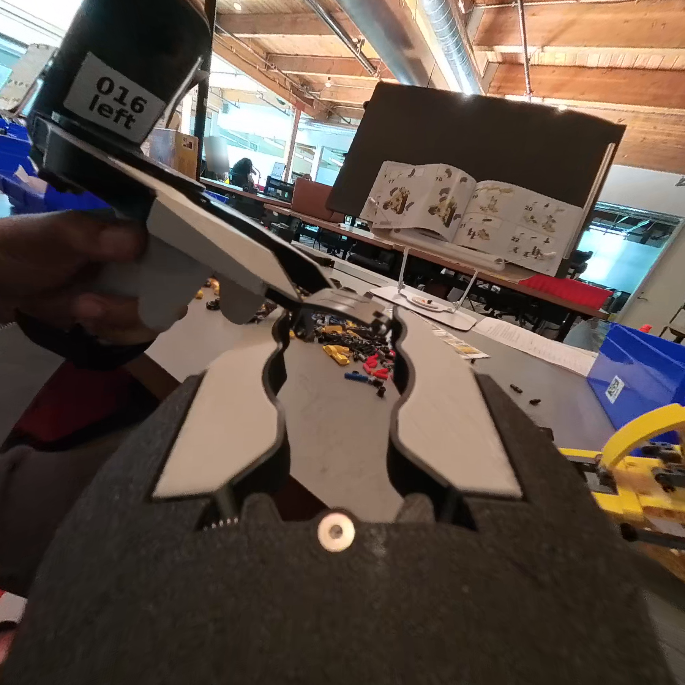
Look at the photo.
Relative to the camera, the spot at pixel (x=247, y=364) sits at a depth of 98mm.
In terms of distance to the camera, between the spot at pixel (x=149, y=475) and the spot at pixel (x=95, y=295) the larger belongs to the spot at pixel (x=95, y=295).
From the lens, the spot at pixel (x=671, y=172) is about 4867mm away.
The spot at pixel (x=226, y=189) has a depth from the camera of 2738mm.
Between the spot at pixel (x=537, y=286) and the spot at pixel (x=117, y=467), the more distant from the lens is the spot at pixel (x=537, y=286).
